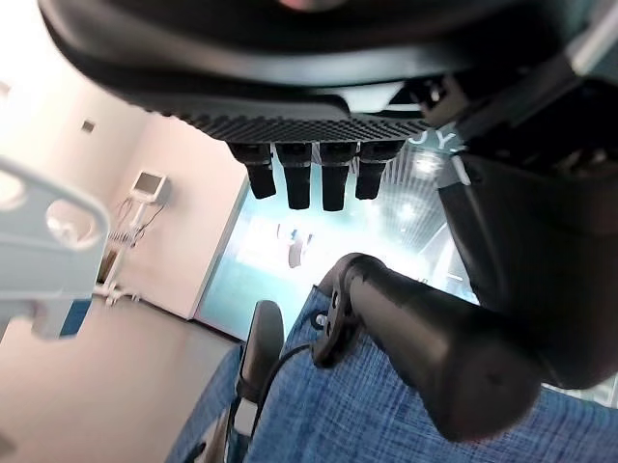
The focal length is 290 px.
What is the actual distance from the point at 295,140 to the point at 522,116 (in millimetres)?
56

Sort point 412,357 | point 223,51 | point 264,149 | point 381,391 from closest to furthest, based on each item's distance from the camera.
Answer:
point 223,51
point 412,357
point 264,149
point 381,391

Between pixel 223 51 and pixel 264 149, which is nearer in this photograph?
pixel 223 51

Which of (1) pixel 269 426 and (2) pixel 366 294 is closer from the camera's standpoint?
(2) pixel 366 294

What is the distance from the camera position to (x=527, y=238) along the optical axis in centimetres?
6.2

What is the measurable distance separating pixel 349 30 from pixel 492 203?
44mm

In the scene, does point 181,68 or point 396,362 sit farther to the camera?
point 396,362

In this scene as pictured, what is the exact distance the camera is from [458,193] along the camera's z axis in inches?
2.73

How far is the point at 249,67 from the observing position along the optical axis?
2.05 inches

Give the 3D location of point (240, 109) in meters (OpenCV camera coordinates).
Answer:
(-0.017, -0.028, 0.061)

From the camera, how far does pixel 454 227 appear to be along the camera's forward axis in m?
0.075

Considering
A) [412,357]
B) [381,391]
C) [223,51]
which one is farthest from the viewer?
[381,391]

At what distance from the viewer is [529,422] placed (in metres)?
0.225

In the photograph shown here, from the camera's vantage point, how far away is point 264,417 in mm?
216

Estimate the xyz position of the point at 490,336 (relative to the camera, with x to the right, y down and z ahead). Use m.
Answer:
(0.039, 0.022, 0.069)

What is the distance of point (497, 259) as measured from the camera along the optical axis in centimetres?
6.7

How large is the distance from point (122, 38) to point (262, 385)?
26.2 cm

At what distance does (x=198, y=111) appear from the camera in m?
0.061

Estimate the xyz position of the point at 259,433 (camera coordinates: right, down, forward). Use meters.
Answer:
(-0.046, 0.140, 0.214)

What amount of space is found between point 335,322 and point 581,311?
0.145 meters

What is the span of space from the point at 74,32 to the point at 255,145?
2.89 inches

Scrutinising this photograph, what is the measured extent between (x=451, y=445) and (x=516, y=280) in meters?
0.211

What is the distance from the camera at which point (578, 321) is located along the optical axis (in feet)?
0.212
